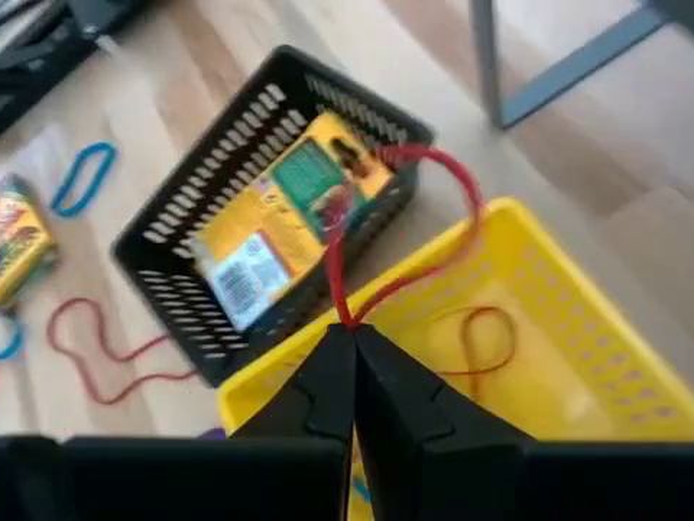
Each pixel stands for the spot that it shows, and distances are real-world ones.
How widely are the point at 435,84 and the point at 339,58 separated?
0.072 meters

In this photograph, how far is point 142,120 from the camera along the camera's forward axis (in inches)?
14.30

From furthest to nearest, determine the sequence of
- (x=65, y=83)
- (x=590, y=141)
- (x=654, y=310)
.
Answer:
(x=65, y=83) → (x=590, y=141) → (x=654, y=310)

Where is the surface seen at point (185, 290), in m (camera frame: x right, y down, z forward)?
(-0.095, 0.017, 0.268)

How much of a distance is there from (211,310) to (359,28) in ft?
0.686

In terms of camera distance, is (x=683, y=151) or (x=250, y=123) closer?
(x=683, y=151)

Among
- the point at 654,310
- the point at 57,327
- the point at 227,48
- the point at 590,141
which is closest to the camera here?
the point at 654,310

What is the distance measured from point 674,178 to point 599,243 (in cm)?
4.4

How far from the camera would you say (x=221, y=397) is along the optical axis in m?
0.205

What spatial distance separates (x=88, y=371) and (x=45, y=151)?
0.215 metres

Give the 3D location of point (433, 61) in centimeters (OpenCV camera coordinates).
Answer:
(5.1, -12.0, 28.8)

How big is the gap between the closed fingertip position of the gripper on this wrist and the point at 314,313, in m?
0.152

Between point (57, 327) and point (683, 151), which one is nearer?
point (683, 151)

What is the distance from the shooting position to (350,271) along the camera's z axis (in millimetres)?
265

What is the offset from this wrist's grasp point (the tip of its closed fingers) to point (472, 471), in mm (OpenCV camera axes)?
(11, 1, -64)

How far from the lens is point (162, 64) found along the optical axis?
1.229 ft

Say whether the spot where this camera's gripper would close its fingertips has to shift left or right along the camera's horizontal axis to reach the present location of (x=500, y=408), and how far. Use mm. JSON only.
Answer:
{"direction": "right", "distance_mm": 67}

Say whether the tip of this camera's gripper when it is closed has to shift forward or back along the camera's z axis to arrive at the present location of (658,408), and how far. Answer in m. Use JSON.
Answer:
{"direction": "forward", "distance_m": 0.058}

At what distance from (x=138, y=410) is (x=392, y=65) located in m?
0.269

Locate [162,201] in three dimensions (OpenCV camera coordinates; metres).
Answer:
(-0.106, -0.034, 0.261)

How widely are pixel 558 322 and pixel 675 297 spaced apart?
0.054 m

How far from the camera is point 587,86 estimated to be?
0.253 metres

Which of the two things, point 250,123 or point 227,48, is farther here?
point 227,48

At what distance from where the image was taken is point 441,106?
277 millimetres

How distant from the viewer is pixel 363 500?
22.3 centimetres

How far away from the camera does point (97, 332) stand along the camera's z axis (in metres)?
0.315

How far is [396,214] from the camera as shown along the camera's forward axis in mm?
266
